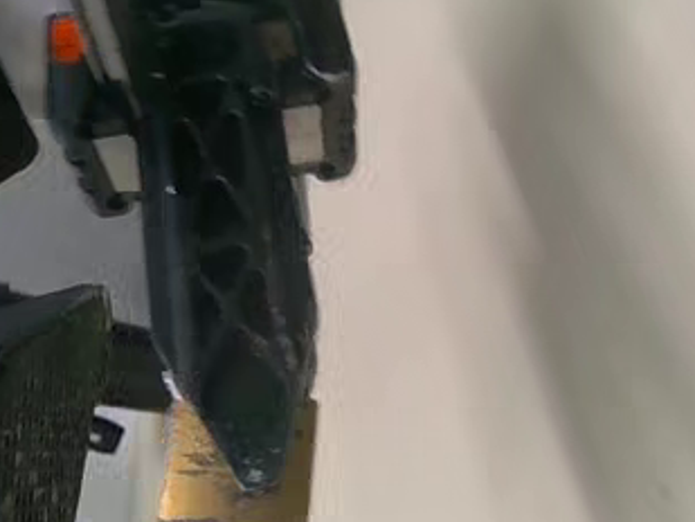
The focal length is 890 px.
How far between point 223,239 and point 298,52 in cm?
4.9

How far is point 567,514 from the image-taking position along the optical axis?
21.9 centimetres

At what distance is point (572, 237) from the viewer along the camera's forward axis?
25.2 centimetres

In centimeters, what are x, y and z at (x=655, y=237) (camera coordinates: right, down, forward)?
(7.5, -0.6, 21.5)

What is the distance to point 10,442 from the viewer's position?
0.236ft

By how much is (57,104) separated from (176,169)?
0.03 m

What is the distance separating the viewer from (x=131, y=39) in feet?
0.50

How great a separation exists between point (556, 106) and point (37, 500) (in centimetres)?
23.1

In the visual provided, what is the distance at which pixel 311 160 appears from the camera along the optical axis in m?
0.20

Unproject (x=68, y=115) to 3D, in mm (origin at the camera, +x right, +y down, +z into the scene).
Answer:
(-54, -28, 170)

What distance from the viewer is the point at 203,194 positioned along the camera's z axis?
6.08 inches

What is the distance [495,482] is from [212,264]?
14.0cm

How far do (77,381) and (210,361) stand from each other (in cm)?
4.8

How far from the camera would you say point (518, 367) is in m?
0.26

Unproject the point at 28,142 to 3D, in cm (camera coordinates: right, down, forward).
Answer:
(-7.0, -2.6, 19.2)

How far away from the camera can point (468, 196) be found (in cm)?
32.3

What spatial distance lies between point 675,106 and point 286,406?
0.451ft

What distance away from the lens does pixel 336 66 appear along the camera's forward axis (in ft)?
0.59
